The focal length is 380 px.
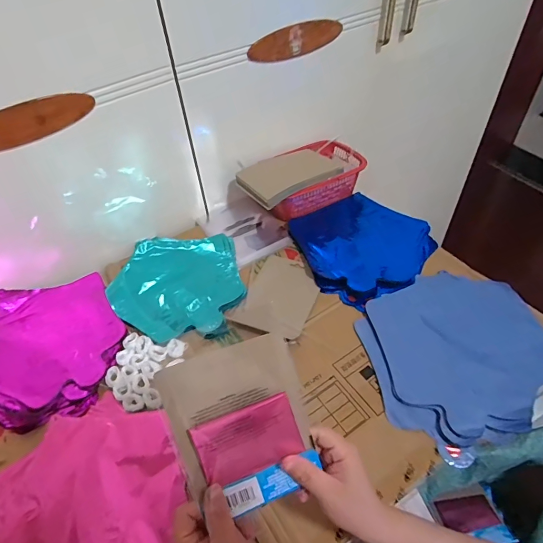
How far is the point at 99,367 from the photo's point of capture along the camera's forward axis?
0.55 m

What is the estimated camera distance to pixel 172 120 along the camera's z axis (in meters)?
0.66

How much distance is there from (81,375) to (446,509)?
0.76 meters

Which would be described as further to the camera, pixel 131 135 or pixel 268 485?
pixel 131 135

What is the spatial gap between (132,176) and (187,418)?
1.622 feet

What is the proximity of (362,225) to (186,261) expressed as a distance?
35.5cm

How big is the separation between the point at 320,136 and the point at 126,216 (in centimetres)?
52.6

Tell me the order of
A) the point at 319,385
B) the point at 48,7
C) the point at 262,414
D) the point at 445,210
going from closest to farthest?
the point at 262,414
the point at 319,385
the point at 48,7
the point at 445,210

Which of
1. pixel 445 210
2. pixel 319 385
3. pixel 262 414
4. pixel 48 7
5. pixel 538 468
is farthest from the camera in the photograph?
pixel 445 210

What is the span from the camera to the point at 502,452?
0.72 metres

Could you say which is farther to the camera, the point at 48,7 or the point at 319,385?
the point at 48,7

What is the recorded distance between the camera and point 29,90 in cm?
59.2

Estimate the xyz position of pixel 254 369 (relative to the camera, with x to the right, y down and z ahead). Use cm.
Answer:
(-1.5, 8.9, 34.7)

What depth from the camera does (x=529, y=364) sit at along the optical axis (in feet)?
1.80

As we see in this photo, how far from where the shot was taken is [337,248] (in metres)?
0.70

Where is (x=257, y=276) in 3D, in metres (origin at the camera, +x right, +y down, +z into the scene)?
(-0.026, 0.009, 0.669)

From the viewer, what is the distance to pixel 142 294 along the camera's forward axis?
65.3 centimetres

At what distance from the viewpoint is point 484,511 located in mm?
768

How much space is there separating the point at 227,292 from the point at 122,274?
0.20 metres

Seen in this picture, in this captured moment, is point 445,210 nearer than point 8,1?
No

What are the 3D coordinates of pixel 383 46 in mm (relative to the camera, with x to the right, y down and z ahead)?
(229, -463, 798)

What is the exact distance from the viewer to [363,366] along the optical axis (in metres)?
0.55

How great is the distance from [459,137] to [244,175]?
34.53 inches
